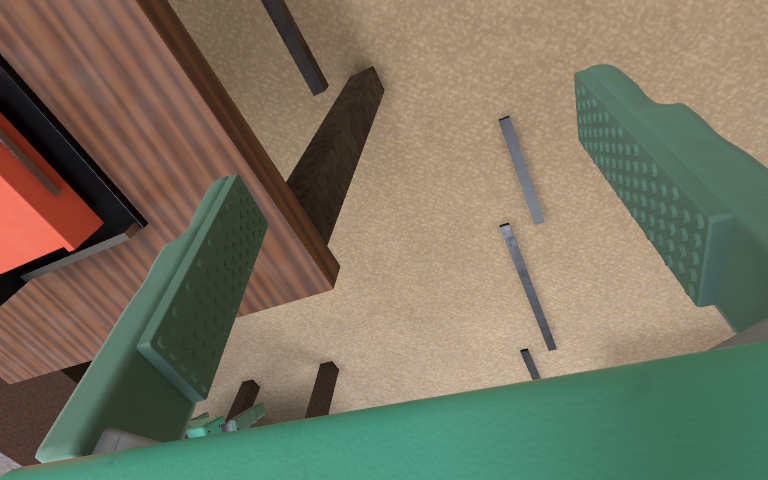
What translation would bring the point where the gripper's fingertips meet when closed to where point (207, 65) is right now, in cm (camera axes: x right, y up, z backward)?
(-19.7, 16.3, -35.0)

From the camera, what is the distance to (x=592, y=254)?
1452mm

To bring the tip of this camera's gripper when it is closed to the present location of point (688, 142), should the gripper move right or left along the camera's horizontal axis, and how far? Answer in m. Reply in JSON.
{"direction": "right", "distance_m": 0.052}

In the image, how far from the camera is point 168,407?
0.326 ft

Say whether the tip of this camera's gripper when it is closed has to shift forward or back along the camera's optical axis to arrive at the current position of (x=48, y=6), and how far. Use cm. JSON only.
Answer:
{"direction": "forward", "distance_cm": 29.0}

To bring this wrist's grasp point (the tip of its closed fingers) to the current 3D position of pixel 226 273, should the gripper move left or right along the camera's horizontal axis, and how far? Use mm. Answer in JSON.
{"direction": "left", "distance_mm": 50}

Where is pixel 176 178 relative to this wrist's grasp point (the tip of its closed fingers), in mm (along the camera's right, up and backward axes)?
(-248, 46, -387)

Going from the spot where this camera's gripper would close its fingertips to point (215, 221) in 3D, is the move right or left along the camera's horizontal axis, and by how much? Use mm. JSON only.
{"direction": "left", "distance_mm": 54}

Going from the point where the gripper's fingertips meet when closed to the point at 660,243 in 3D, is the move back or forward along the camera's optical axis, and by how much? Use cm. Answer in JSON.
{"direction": "back", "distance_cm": 5.0}

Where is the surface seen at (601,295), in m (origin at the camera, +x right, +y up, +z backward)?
(0.737, -0.188, -1.544)

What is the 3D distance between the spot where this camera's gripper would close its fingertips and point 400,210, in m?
1.301

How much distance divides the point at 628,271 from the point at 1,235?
155.8cm

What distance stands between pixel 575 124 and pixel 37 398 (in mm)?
1939

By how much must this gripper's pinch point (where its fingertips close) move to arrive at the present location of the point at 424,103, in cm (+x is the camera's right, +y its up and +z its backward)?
(10.4, 34.4, -109.0)

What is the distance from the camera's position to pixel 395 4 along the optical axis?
3.612ft

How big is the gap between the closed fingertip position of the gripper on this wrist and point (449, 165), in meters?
1.217

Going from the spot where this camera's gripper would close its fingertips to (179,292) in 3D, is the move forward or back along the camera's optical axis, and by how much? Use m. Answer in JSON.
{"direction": "back", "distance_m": 0.037}

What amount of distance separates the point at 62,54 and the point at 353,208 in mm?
1028

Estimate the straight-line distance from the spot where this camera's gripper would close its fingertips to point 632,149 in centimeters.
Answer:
6.7

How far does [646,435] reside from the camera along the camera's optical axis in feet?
0.130
